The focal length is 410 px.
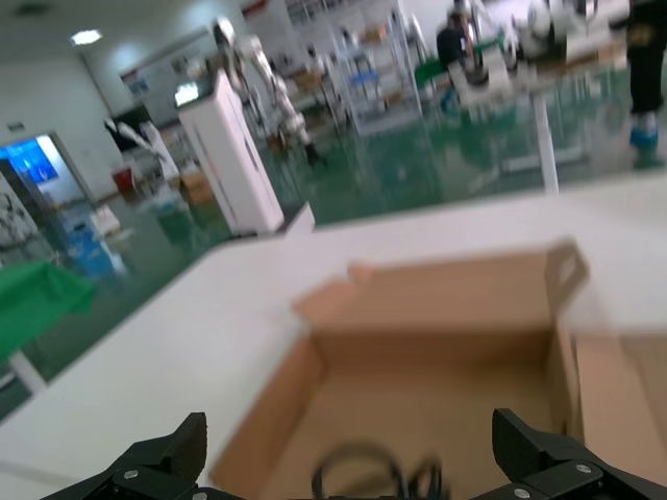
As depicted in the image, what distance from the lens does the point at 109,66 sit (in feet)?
23.533

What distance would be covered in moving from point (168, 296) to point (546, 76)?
153.2cm

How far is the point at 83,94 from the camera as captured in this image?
7156mm

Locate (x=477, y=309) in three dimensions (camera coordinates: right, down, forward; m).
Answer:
(0.140, 0.057, 0.401)

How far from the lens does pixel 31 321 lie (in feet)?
5.215

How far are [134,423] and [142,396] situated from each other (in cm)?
5.0

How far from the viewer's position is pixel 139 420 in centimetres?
48.0

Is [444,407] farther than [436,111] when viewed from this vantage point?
No

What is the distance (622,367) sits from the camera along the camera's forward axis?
29.9 cm

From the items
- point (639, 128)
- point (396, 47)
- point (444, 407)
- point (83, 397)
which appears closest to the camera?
point (444, 407)

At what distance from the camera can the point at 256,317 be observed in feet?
2.015

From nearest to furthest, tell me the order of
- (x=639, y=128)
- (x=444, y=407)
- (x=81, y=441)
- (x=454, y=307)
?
(x=444, y=407) < (x=454, y=307) < (x=81, y=441) < (x=639, y=128)

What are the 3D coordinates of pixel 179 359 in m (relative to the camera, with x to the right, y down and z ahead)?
(-0.219, 0.152, 0.573)

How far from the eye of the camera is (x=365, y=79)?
19.727 ft

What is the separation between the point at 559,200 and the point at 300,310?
435mm

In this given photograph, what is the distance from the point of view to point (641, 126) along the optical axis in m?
2.225

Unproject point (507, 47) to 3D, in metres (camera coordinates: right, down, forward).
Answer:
(0.689, -0.822, 1.623)

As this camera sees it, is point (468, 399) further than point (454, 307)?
No

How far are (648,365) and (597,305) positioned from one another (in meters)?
0.096

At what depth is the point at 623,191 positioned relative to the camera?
575 millimetres

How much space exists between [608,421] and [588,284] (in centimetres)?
22.8

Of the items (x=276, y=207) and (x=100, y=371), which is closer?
(x=100, y=371)

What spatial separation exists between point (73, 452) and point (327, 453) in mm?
324
